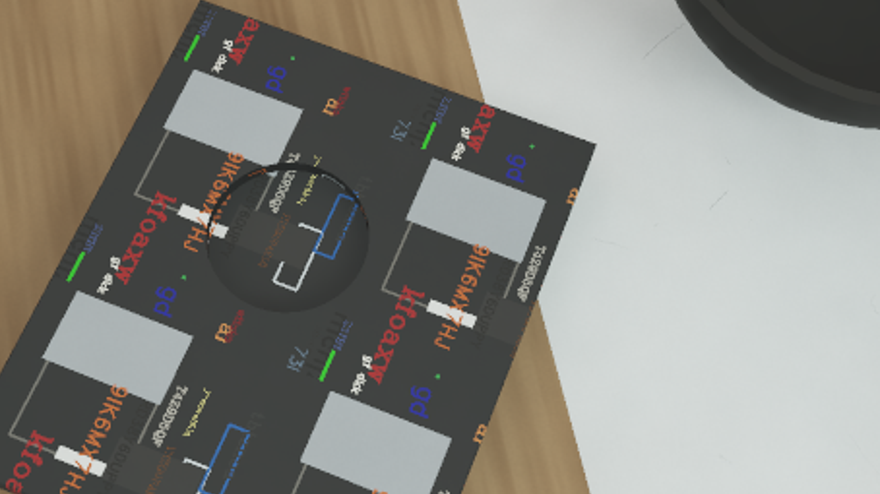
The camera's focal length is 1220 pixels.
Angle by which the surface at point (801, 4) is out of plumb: 90 degrees
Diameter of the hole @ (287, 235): 3.7 cm
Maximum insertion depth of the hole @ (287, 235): 0.4 cm
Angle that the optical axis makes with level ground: 67 degrees
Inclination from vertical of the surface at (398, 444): 90 degrees
